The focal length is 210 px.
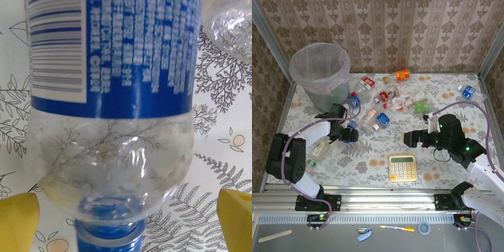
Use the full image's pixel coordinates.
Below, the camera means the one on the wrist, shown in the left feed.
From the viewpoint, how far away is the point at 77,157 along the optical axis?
7.1 centimetres

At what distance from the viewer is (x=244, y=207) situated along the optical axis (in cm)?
7.4

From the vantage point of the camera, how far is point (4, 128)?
10.2 cm

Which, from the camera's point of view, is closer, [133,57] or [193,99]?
[133,57]

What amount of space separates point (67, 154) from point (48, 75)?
2.8 cm

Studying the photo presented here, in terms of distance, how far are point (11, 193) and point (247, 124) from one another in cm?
14.0

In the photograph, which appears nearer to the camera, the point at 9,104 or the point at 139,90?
the point at 139,90

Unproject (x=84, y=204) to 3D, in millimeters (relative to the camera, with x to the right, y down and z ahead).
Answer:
(-15, 28, 73)

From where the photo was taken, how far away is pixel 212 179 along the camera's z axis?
4.97 inches

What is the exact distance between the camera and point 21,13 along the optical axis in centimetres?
9.3

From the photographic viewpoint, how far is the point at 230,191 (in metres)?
0.087

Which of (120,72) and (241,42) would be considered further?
(241,42)

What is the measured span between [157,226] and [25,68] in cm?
11.7

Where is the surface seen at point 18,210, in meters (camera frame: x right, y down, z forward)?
(-0.041, 0.032, 0.077)

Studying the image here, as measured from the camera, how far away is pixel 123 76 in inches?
2.45

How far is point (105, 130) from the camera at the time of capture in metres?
0.068

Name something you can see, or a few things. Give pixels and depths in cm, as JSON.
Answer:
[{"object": "blue-labelled bottle", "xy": [110, 151], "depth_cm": 6.9}]

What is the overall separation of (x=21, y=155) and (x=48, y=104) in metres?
0.051
